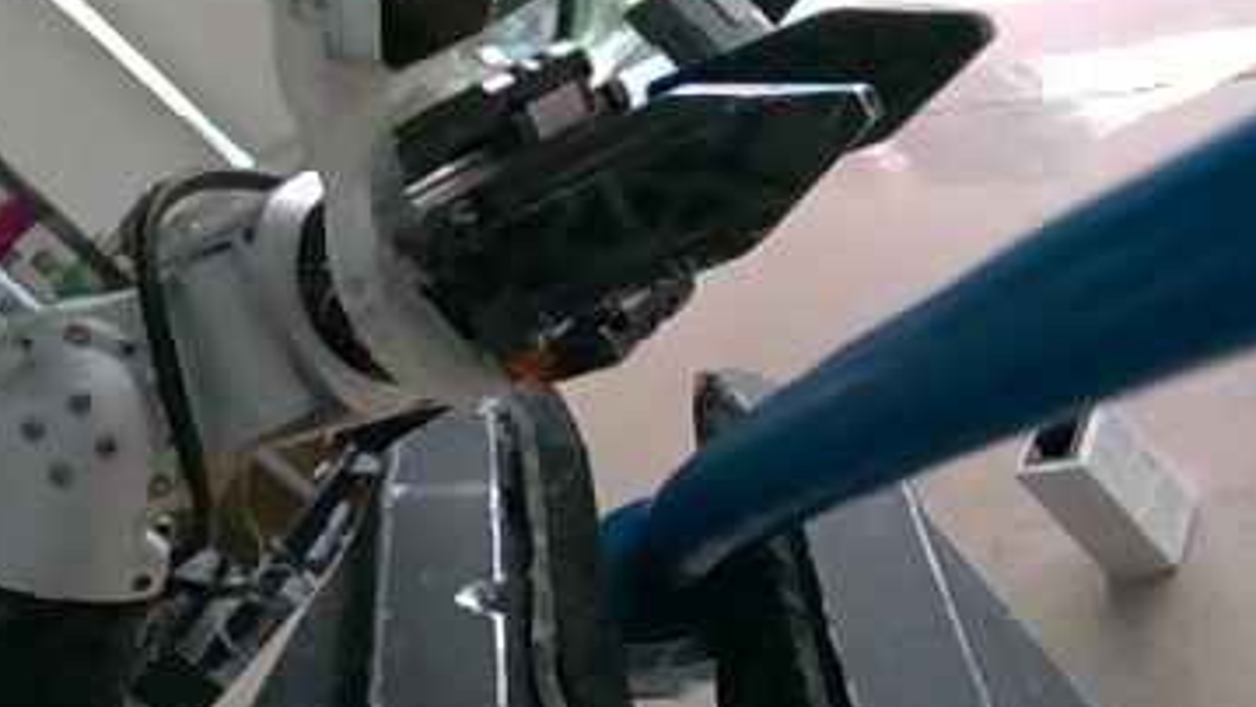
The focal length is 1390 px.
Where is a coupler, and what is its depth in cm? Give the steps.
Location: (1114, 484)
Endpoints: (1072, 535), (1161, 451)
Apparent size = √((1161 − 1072)² + (535 − 451)²) = 122 px
True size ≈ 2.5 cm
Distance from the camera = focal length × true size ÷ apparent size = 1390 × 2.5 ÷ 122 = 28.5 cm
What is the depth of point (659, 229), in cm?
25.9
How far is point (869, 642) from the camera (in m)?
0.066
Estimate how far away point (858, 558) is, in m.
0.071
